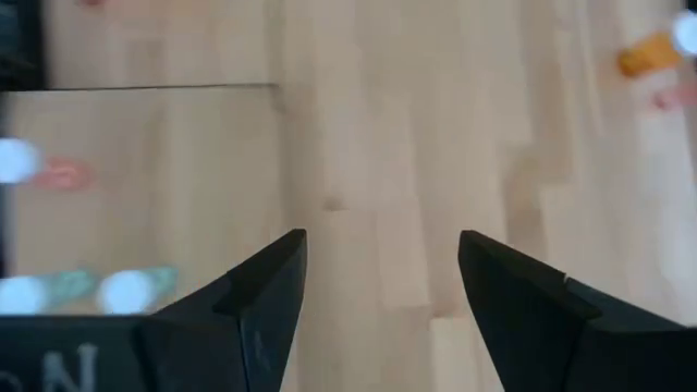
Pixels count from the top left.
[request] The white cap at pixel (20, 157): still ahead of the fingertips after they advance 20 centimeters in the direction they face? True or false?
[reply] False
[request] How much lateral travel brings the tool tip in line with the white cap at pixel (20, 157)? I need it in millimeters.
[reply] Around 203 millimeters to the left.
